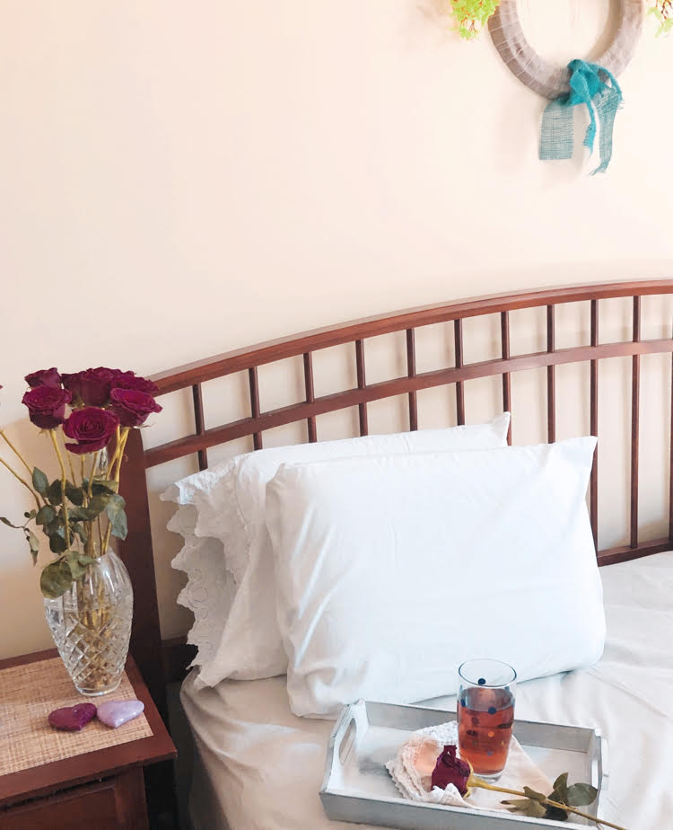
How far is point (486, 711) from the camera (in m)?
1.115
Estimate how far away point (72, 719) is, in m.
1.284
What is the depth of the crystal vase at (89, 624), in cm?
132.8
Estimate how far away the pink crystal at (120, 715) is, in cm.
129.6
